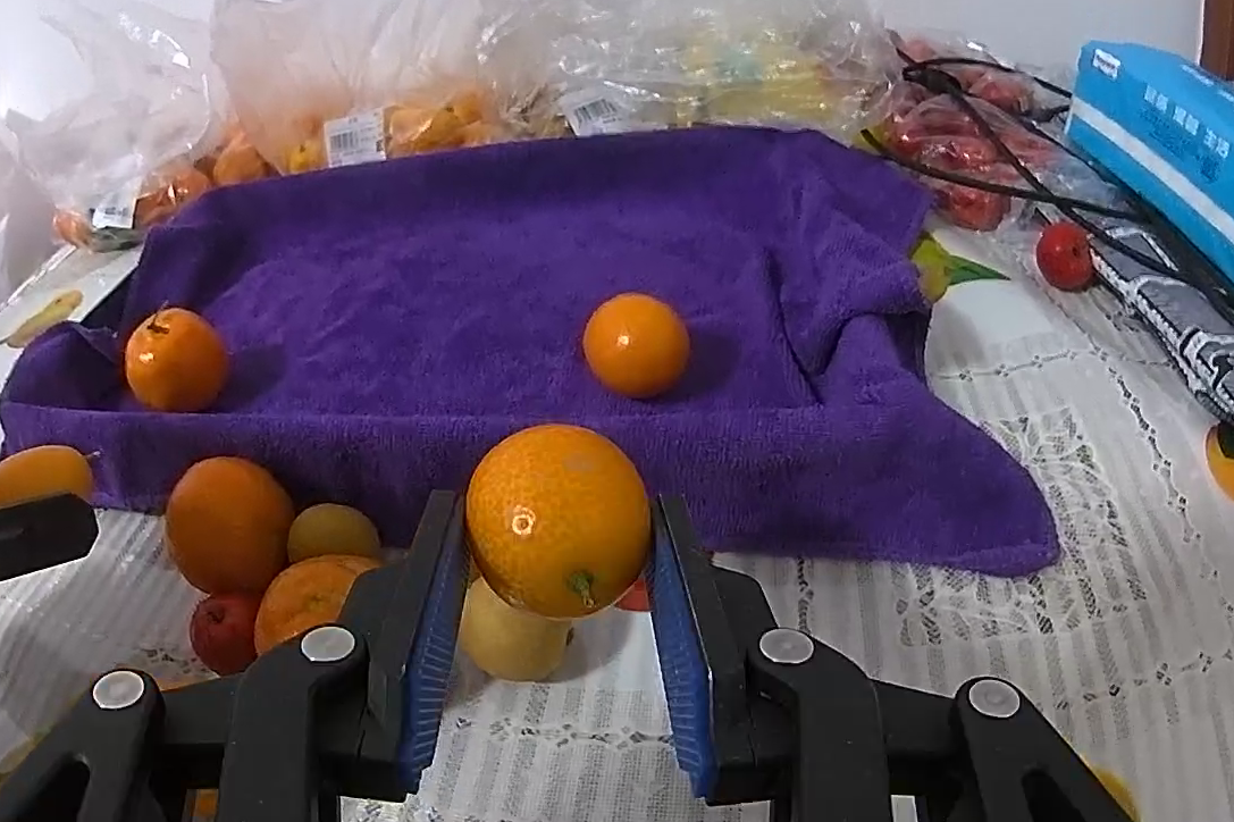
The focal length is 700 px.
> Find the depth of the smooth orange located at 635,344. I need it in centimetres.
20.9 centimetres
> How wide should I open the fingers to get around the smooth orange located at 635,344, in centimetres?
3.3 centimetres
